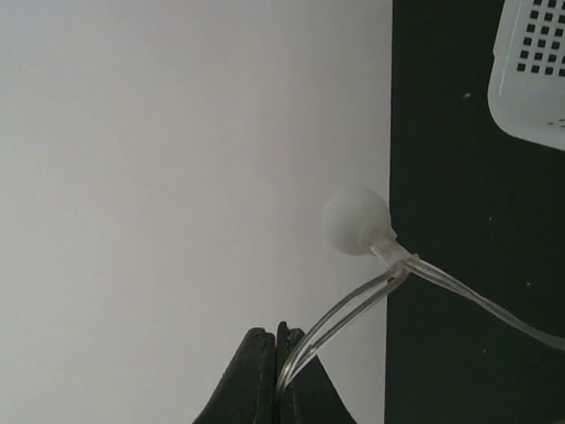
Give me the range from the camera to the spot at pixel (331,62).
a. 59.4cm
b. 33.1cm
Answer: a. 59.4cm
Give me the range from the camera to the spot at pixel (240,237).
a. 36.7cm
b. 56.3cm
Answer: b. 56.3cm
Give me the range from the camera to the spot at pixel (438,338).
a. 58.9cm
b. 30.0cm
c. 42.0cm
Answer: a. 58.9cm
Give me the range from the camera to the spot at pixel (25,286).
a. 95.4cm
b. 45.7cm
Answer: b. 45.7cm
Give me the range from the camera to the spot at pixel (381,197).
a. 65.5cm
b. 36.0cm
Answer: a. 65.5cm
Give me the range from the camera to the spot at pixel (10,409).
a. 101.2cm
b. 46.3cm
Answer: b. 46.3cm
